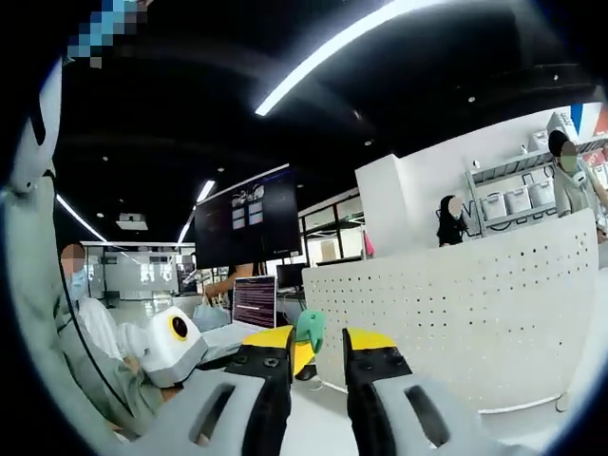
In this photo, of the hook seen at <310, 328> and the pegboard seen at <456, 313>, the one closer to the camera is the hook.
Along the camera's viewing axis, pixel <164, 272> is 4.292 m out.
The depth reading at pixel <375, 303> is 0.387 m.
